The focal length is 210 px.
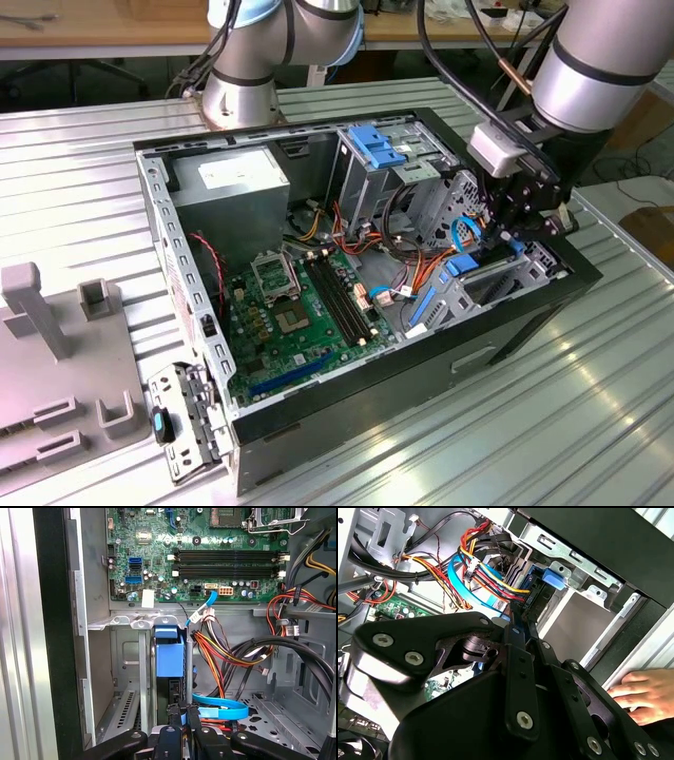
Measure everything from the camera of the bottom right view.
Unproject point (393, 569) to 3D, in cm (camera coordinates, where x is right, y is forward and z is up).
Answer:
(-13.2, 24.4, 7.5)

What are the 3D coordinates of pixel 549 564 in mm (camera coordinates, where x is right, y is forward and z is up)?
(33, 154, 51)

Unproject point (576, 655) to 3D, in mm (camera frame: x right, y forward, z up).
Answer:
(76, 220, -24)

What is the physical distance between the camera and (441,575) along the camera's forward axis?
22.9 centimetres

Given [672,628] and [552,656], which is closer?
[552,656]

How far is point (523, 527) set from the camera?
0.134 metres

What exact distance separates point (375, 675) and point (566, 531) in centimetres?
13.1

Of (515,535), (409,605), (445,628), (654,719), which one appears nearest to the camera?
(445,628)

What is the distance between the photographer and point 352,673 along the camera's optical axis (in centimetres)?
6.9

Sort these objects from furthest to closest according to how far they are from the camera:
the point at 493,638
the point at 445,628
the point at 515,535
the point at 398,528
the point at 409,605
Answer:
the point at 409,605, the point at 398,528, the point at 515,535, the point at 493,638, the point at 445,628

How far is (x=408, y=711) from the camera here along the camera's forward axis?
6.4cm

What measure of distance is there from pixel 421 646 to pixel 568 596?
0.129 metres

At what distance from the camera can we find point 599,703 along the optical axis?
10.0 centimetres

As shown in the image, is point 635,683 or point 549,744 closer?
point 549,744

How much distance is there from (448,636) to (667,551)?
15.6cm

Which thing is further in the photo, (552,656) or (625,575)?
(625,575)

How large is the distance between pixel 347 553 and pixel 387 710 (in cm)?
13.4

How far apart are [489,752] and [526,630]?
89 millimetres

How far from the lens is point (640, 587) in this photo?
0.488 ft

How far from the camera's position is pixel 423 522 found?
0.903 feet

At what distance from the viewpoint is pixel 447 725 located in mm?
59

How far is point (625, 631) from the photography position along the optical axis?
0.161 metres

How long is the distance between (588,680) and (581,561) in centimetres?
8.2
